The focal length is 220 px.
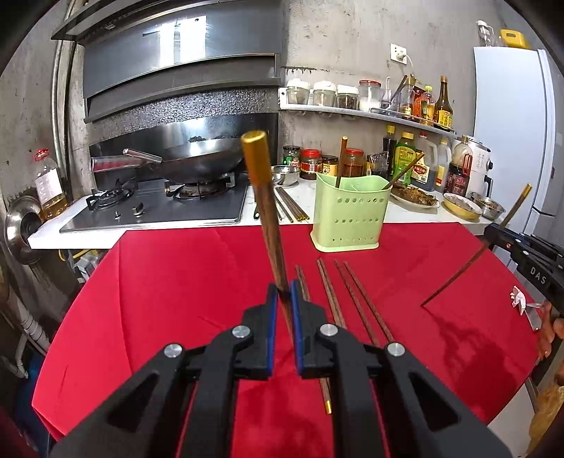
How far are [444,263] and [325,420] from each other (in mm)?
400

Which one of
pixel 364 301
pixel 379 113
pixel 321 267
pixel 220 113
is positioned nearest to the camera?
pixel 364 301

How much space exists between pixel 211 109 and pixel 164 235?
21.93 inches

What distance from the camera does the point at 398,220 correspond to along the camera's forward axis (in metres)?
0.548

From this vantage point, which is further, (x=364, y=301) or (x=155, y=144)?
(x=155, y=144)

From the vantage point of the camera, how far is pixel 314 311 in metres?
0.094

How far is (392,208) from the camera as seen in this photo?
2.022ft

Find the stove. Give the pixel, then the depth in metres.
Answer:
(159, 208), 0.571 metres

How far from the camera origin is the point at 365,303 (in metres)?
0.303

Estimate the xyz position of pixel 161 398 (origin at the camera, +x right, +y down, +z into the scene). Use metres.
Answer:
(-0.034, 0.046, 0.042)

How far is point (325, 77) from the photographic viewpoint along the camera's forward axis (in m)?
0.668

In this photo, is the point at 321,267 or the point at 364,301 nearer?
the point at 364,301

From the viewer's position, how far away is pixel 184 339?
0.244 meters

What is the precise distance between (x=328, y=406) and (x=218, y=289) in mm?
234

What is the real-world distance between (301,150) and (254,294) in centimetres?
68.2

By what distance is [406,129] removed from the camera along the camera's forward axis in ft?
2.481

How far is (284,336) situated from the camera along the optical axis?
25.8 cm

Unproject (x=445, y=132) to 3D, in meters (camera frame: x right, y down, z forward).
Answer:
(0.705, -0.452, 0.657)
